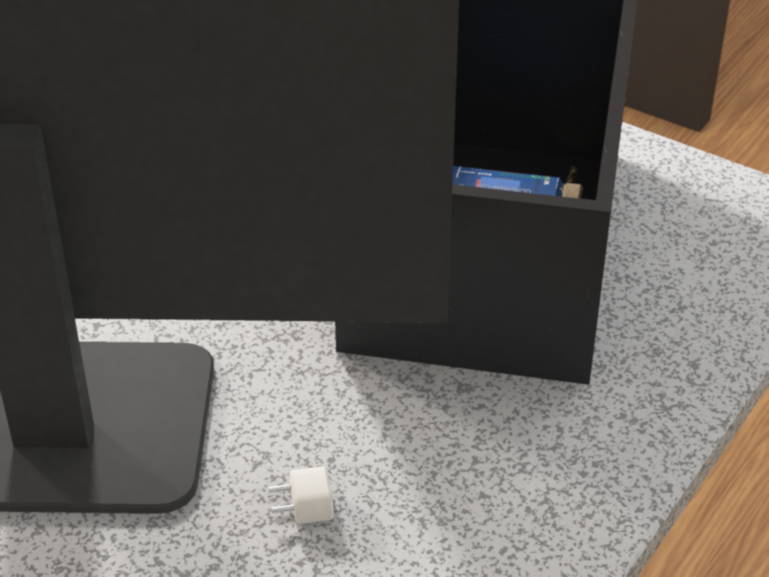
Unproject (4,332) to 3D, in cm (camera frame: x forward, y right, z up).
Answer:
(105.5, -25.9, -3.0)

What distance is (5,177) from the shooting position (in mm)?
968

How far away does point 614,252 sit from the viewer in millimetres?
1313

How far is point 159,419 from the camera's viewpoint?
115.2 cm

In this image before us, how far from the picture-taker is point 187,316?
1.079 metres

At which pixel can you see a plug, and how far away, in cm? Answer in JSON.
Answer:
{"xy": [308, 495], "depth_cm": 107.7}

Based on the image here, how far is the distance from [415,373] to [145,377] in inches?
8.18

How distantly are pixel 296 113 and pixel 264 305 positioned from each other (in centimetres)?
16.4

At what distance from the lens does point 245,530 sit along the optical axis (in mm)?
1085

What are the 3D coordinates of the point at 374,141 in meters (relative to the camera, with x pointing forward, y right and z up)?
(0.977, -0.006, 0.093)

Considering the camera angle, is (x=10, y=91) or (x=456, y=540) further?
(x=456, y=540)

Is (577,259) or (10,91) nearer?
(10,91)

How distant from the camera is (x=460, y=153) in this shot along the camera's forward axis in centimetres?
141.4

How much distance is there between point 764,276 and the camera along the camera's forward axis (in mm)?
1290

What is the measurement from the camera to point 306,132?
974 millimetres

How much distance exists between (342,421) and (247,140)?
0.274 metres

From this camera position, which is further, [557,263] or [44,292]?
[557,263]

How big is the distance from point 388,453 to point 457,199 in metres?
0.195
